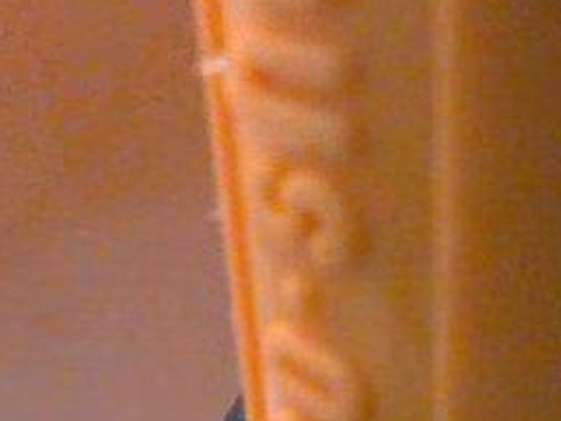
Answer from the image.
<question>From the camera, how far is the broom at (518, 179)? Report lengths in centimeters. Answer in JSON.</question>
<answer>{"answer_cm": 4.9}</answer>
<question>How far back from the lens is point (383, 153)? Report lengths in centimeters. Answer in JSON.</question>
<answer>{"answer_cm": 5.2}</answer>
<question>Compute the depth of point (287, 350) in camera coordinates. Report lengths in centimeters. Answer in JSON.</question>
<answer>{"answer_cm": 6.2}</answer>
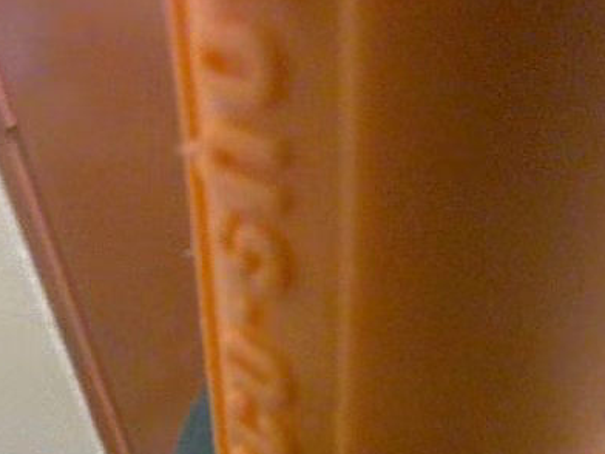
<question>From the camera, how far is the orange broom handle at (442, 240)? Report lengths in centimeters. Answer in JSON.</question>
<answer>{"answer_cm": 4.8}</answer>
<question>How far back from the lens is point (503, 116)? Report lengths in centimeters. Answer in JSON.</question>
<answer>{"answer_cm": 4.5}</answer>
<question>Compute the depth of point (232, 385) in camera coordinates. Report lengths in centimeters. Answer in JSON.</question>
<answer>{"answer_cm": 6.4}</answer>
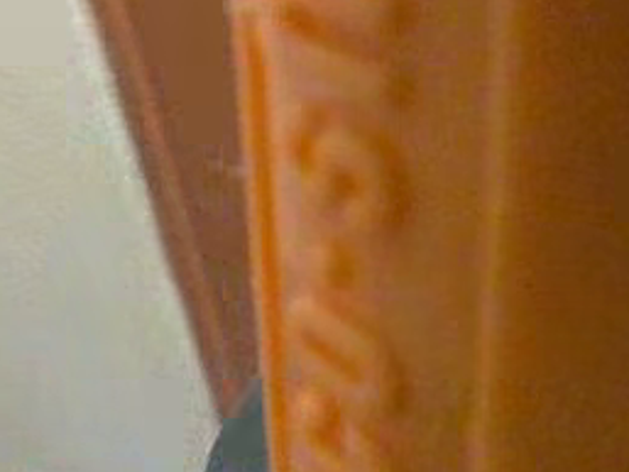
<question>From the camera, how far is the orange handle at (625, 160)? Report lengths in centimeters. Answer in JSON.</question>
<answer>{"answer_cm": 4.6}</answer>
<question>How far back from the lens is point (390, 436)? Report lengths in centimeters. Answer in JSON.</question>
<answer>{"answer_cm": 6.1}</answer>
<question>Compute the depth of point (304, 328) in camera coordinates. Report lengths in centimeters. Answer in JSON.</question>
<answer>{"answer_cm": 6.3}</answer>
